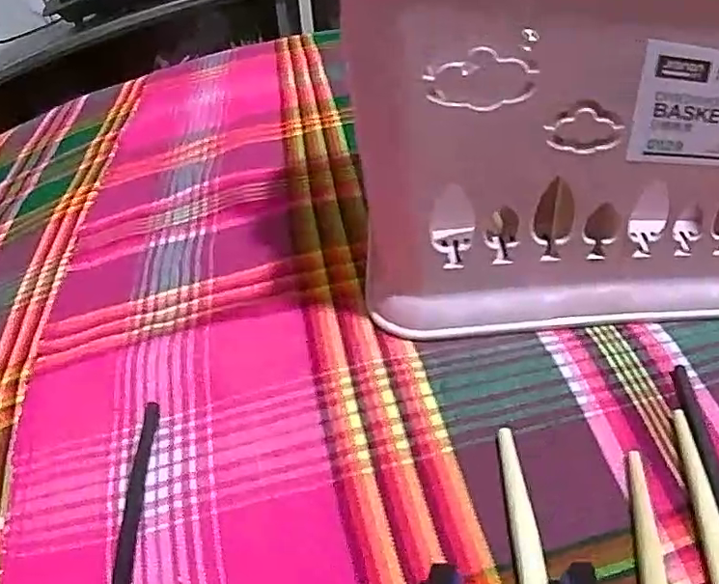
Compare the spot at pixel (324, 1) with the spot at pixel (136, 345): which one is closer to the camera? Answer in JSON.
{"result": "spot at pixel (136, 345)"}

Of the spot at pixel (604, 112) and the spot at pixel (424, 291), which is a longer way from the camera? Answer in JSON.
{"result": "spot at pixel (424, 291)"}

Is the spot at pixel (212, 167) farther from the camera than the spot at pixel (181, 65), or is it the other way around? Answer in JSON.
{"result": "spot at pixel (181, 65)"}

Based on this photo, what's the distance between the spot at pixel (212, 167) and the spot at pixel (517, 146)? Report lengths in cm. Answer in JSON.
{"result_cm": 19.0}

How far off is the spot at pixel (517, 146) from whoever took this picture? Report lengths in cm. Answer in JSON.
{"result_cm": 14.2}

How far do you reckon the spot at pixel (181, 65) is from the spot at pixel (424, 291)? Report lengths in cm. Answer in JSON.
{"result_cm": 40.3}

